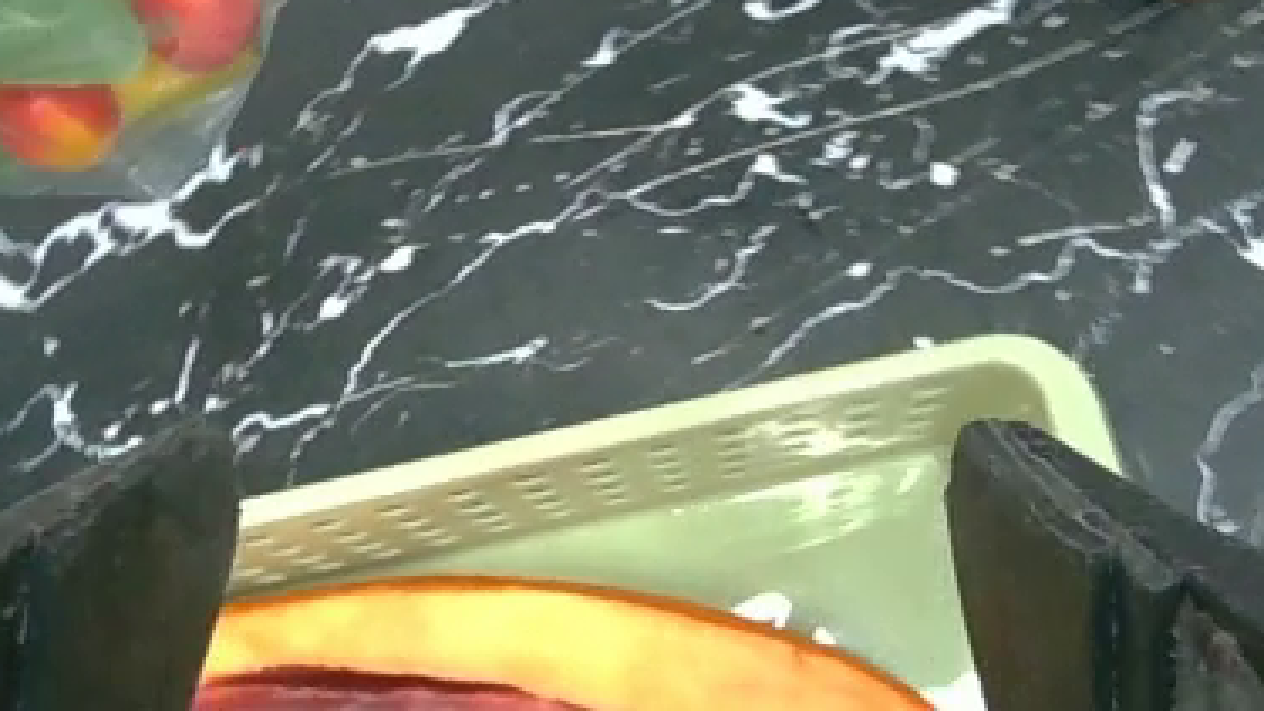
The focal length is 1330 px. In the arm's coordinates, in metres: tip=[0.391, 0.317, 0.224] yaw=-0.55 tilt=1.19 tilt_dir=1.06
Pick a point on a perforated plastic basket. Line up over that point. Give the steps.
Perforated plastic basket: pixel (780, 500)
Where the gripper would land: (688, 594)
Offset right in the image ≈ 0.023 m
Offset up in the image ≈ 0.024 m
Image right, in the arm's axes = (cos(yaw), sin(yaw)) = (cos(-0.55), sin(-0.55)) = (0.853, -0.523)
Image up, in the arm's axes = (-sin(yaw), cos(yaw)) = (0.523, 0.853)
Move = offset right · image right + offset up · image up = 0.023 · (0.853, -0.523) + 0.024 · (0.523, 0.853) = (0.032, 0.008) m
Goal = tip + move = (0.391, 0.317) + (0.032, 0.008) = (0.423, 0.325) m
Length of the move = √(0.032² + 0.008²) = 0.033 m
Already lined up (within 0.02 m)? 0.033 ≥ 0.02, so no
